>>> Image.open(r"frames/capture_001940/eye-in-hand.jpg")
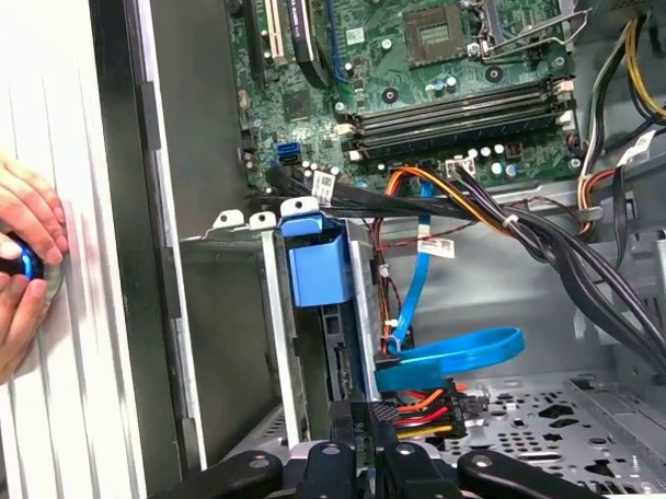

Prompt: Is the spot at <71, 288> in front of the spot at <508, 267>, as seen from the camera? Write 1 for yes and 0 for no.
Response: 0

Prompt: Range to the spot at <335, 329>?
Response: 19.5 cm

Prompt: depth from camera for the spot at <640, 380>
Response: 26.5 cm

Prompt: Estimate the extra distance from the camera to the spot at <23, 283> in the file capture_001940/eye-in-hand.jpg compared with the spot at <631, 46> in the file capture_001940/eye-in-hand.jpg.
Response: 9.4 cm

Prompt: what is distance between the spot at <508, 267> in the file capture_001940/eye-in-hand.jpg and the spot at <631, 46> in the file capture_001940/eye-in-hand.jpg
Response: 16.3 cm

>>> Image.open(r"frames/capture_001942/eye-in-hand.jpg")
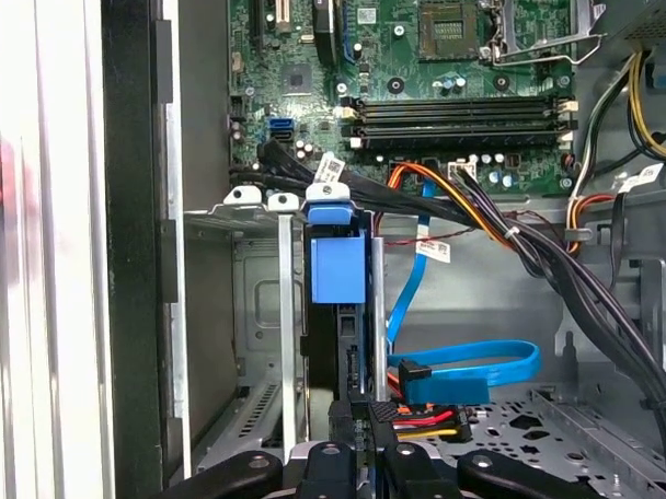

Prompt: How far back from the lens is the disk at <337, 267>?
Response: 17.3 cm

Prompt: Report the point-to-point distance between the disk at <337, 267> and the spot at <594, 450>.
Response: 17.9 cm

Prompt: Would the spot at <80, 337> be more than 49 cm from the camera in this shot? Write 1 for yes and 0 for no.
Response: 0

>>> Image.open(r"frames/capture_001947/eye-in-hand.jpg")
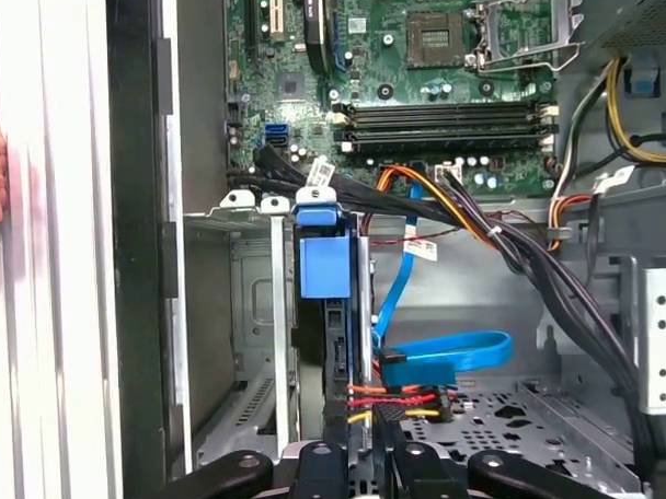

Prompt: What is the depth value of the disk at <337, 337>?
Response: 19.3 cm

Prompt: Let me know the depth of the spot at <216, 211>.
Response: 19.3 cm

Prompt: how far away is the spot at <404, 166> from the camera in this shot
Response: 29.2 cm

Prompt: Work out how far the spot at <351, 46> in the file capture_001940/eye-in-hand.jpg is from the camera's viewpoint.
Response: 33.4 cm

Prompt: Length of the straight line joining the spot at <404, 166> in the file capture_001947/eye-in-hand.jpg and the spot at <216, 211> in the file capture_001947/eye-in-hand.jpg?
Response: 14.6 cm

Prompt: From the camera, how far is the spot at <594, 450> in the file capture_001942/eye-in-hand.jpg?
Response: 22.8 cm

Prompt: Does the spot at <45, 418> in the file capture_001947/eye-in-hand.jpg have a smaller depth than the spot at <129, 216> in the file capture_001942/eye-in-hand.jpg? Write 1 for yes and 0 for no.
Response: 0

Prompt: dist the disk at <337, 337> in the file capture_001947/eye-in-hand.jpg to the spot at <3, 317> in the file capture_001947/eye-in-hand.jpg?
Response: 32.5 cm

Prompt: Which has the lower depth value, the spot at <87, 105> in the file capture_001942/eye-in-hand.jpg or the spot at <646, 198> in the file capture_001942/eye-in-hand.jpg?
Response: the spot at <646, 198> in the file capture_001942/eye-in-hand.jpg

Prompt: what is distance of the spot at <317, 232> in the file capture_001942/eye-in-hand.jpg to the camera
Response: 17.5 cm

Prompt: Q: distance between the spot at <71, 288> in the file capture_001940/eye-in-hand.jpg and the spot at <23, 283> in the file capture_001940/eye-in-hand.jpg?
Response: 4.0 cm

